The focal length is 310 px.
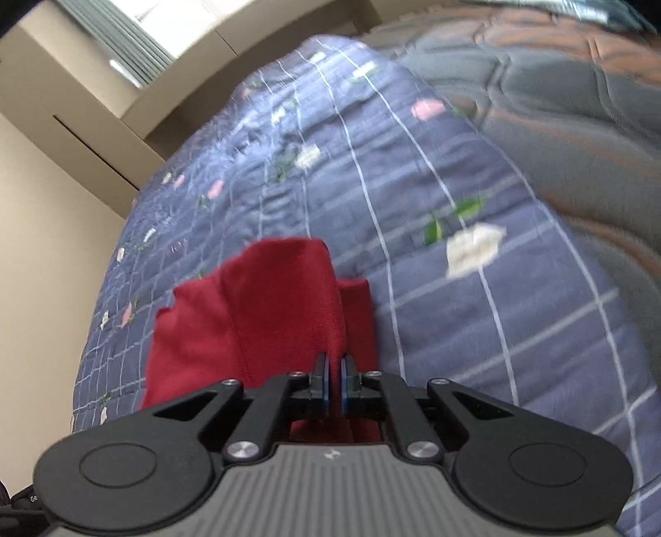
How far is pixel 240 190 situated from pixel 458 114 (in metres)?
0.322

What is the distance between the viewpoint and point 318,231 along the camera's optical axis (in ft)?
0.967

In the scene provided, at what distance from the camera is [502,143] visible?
276mm

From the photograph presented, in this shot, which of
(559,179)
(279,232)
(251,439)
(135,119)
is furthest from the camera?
(135,119)

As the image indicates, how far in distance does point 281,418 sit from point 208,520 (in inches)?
1.46

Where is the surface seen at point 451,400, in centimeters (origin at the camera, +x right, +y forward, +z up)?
(3.2, 7.6, -3.1)

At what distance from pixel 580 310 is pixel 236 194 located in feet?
1.461

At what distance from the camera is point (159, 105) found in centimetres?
116.8

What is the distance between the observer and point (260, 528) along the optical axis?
36 millimetres

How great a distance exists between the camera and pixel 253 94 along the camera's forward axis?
0.722m

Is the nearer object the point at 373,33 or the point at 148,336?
the point at 148,336

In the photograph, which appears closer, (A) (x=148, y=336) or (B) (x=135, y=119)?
(A) (x=148, y=336)

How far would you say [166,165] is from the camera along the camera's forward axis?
94.3 cm

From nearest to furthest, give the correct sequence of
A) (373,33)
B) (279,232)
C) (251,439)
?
1. (251,439)
2. (279,232)
3. (373,33)

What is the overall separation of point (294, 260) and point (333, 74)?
51.1 cm

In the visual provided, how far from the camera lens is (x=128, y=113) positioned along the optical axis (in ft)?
3.747

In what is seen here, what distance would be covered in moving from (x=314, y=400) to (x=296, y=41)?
6.383 ft

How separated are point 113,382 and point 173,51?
1974 millimetres

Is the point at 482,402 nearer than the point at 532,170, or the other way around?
the point at 482,402

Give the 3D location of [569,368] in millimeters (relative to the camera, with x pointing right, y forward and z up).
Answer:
(133, 131, -45)

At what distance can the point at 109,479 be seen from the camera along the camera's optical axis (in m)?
0.037

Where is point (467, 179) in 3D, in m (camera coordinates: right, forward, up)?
(0.115, 0.233, 0.092)

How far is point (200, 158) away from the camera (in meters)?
0.735
